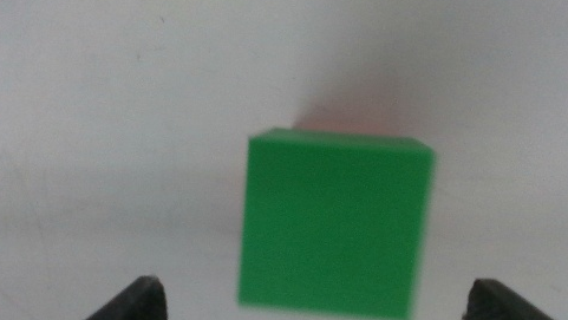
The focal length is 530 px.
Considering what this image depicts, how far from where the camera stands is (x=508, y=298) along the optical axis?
0.342ft

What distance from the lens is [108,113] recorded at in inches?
10.07

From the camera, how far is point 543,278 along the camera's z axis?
0.241 meters

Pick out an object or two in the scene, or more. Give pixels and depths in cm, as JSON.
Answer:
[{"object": "green cube", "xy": [334, 223], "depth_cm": 15.2}]

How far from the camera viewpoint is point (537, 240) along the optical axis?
24.0cm

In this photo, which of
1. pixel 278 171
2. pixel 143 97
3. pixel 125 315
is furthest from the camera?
pixel 143 97

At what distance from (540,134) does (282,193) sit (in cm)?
13.9

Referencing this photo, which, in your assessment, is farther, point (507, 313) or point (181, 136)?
point (181, 136)

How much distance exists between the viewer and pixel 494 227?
9.50 inches

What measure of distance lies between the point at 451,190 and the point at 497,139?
30 mm

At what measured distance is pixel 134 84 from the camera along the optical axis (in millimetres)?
252

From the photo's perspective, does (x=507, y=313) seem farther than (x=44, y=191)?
No

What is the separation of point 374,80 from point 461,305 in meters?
0.112

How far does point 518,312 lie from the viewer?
0.098 meters

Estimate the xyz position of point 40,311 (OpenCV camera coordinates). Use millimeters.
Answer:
(-125, 78, 276)

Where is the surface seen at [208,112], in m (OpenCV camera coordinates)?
(-0.035, -0.022, 0.249)

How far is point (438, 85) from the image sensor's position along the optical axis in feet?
0.773

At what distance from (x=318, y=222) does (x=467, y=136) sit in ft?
0.375
